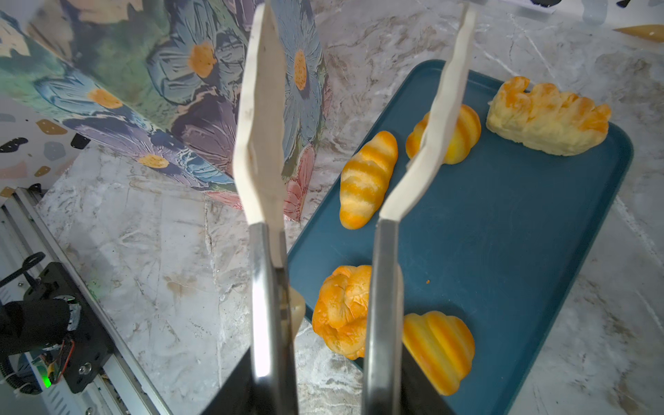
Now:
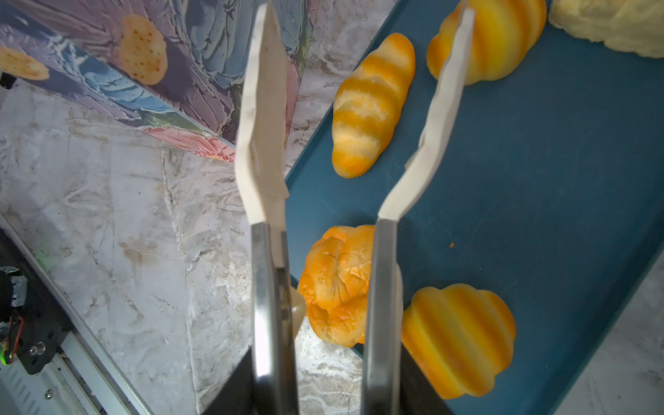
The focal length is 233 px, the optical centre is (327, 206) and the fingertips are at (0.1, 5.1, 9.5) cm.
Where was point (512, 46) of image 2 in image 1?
[460, 146]
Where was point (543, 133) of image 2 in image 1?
[488, 201]
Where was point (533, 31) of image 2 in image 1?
[472, 138]
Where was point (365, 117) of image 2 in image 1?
[363, 188]
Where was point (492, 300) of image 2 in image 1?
[457, 323]
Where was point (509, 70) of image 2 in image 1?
[461, 159]
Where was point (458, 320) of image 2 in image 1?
[431, 335]
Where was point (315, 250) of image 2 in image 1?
[327, 283]
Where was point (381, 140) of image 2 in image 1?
[375, 204]
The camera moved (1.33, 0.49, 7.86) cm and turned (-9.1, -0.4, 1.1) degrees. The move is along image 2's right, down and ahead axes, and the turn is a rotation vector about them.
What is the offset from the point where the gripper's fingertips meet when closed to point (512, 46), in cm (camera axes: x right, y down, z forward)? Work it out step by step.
Same point in image 1: (460, 146)
Lens distortion: small
Without the rotation = (460, 146) rotated by (9.1, 0.4, -1.1) degrees = (468, 101)
Disparity in y = 101 - 46 = 55 px
Pixels from centre = 101 - 206 = -105 px
Depth = (focal length * move down - pixels from centre * move ahead) / disparity = (233 * 0.49 - (-105) * 7.86) / 55 = (114.17 - (-825.3)) / 55 = 939.47 / 55 = 17.1 cm
Right of the camera ~ 13.7 cm
Down from the camera ~ -11.0 cm
Offset = (right, down, depth) - fingertips = (13.7, -11.0, 17.1) - (0.1, 5.1, 9.5) = (13.6, -16.1, 7.6) cm
If I closed now, would that point be between the fingertips? no
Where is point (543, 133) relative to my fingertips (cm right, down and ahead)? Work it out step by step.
Same point in image 1: (488, 201)
Lens distortion: small
Without the rotation = (488, 201) rotated by (9.1, 0.4, -1.1) degrees = (493, 160)
Disparity in x = 493 - 543 = -50 px
Pixels from centre = 493 - 327 = 166 px
Depth = (focal length * move right - pixels from centre * move ahead) / disparity = (233 * 1.33 - 166 * 7.86) / (-50) = (309.89 - 1304.76) / (-50) = -994.87 / (-50) = 19.9 cm
Right of the camera ~ 18.6 cm
Down from the camera ~ -5.8 cm
Offset = (right, down, depth) - fingertips = (18.6, -5.8, 19.9) - (0.1, 5.1, 9.5) = (18.5, -10.9, 10.4) cm
If I closed now, would that point be between the fingertips? no
